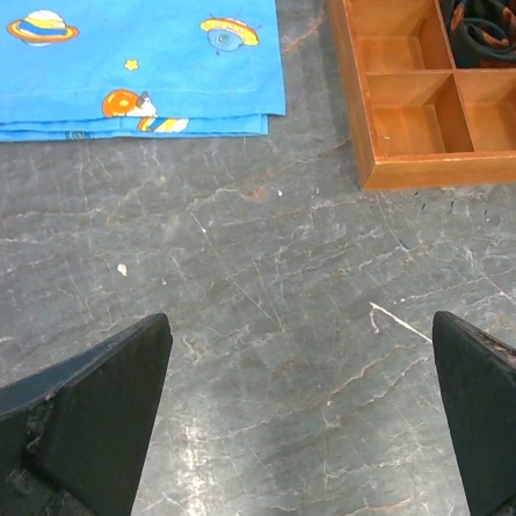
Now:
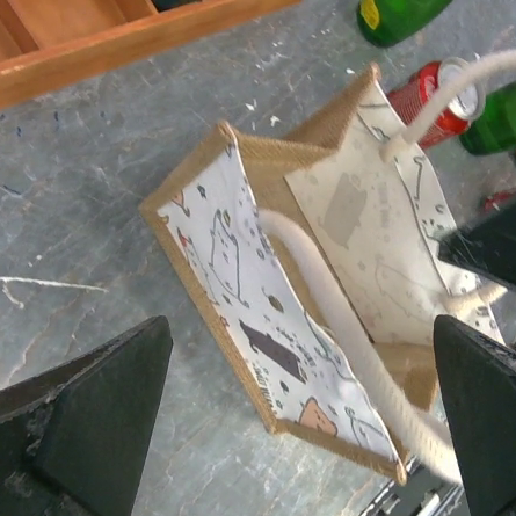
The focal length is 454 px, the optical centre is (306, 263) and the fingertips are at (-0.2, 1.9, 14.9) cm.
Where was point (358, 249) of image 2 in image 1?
out of view
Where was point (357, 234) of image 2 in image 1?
out of view
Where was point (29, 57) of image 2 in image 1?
[465, 154]
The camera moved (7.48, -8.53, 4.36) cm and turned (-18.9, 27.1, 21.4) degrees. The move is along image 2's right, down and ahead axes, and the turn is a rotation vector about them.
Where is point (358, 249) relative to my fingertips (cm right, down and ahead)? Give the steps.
In image 1: out of view, so can't triangulate
Depth by eye ≈ 37.6 cm
Right of the camera = (x - centre x) * depth / focal length = (358 - 306) * 37.6 / 454 = 4.3 cm
Down from the camera = (y - centre y) * depth / focal length = (249 - 263) * 37.6 / 454 = -1.2 cm
From the fingertips = (right, down, depth) - fingertips = (4.3, -1.2, 37.6) - (-0.2, 1.9, 14.9) = (4.5, -3.1, 22.7) cm
Between the fingers? no
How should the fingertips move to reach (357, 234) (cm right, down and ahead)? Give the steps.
In image 1: out of view, so can't triangulate
Depth by eye ≈ 36.9 cm
Right of the camera = (x - centre x) * depth / focal length = (357 - 306) * 36.9 / 454 = 4.1 cm
Down from the camera = (y - centre y) * depth / focal length = (234 - 263) * 36.9 / 454 = -2.4 cm
From the fingertips = (right, down, depth) - fingertips = (4.1, -2.4, 36.9) - (-0.2, 1.9, 14.9) = (4.3, -4.3, 22.0) cm
Between the fingers? no
